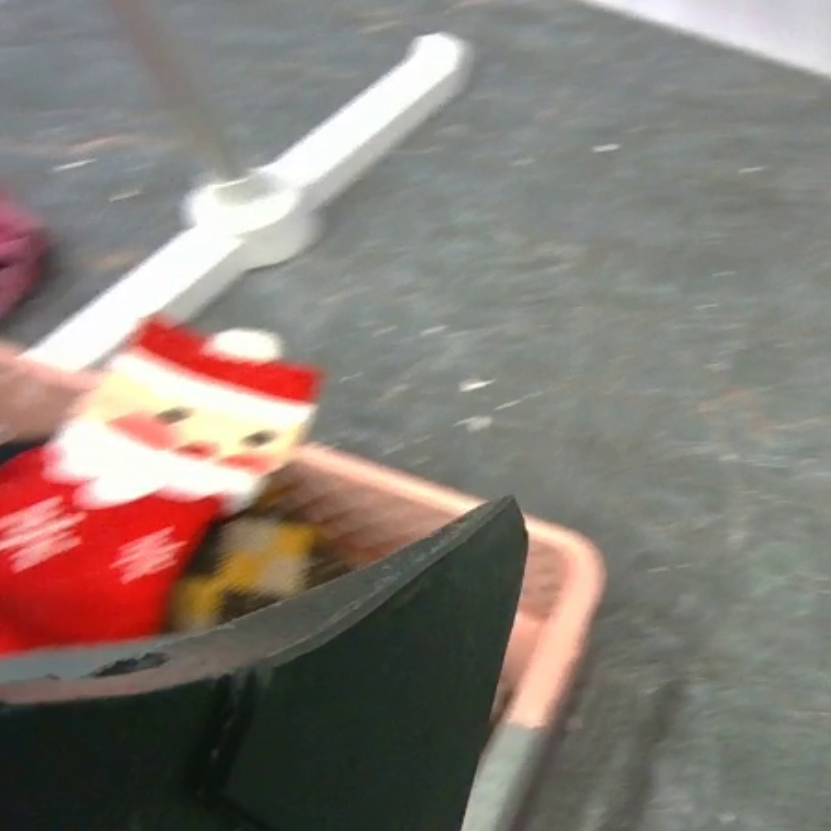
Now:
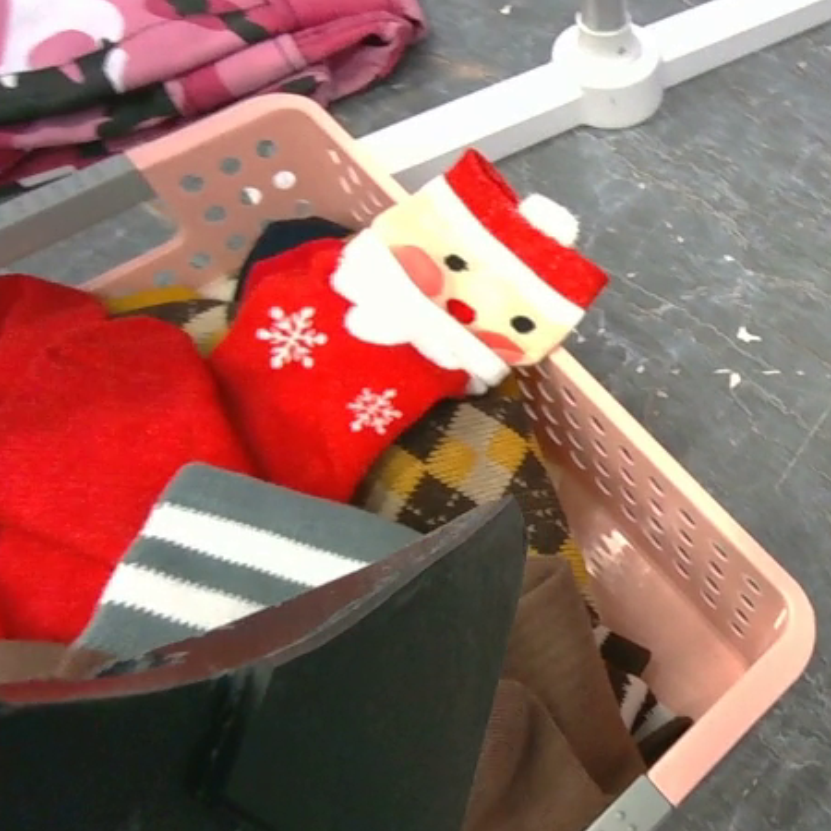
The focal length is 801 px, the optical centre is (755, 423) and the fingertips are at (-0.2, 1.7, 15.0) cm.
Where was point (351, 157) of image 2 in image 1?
[22, 372]
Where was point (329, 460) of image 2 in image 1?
[122, 612]
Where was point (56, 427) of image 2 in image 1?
out of view
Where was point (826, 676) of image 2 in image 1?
[648, 613]
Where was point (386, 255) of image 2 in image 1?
[105, 430]
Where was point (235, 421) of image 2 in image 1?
[12, 618]
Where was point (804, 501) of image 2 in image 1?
[577, 491]
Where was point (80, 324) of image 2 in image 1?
out of view
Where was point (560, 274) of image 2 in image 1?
[274, 385]
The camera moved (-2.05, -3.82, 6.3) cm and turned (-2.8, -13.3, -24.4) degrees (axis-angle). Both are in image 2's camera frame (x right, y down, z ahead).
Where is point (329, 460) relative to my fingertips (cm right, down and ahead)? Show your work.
In image 1: (122, 612)
Lens distortion: small
Without the rotation = (122, 612) rotated by (2.8, 13.3, 24.4) degrees = (369, 346)
Shift in y = 346 - 460 = -114 px
Pixels from centre = 346 - 423 = -77 px
Depth = (focal length × move down - pixels from centre × move ahead) / shift = (801 × (-3.82) - (-77) × 6.3) / (-114) = (-3059.82 - (-485.1)) / (-114) = -2574.72 / (-114) = 22.6 cm
Right of the camera = (x - centre x) × depth / focal length = (329 - 755) × 22.6 / 801 = -12.0 cm
Down from the camera = (y - centre y) × depth / focal length = (460 - 423) × 22.6 / 801 = 1.0 cm
Offset = (right, down, depth) - fingertips = (-12.0, 1.0, 22.6) - (-0.2, 1.7, 15.0) = (-11.8, -0.7, 7.6) cm
Would closing now pinch that exact spot? no
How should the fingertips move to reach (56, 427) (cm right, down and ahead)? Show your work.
In image 1: out of view, so can't triangulate
Depth ≈ 21.2 cm
Right of the camera ≈ -18.7 cm
Down from the camera ≈ 0.1 cm
Offset = (right, down, depth) - fingertips = (-18.7, 0.1, 21.2) - (-0.2, 1.7, 15.0) = (-18.5, -1.6, 6.2) cm
Would closing now pinch that exact spot? no
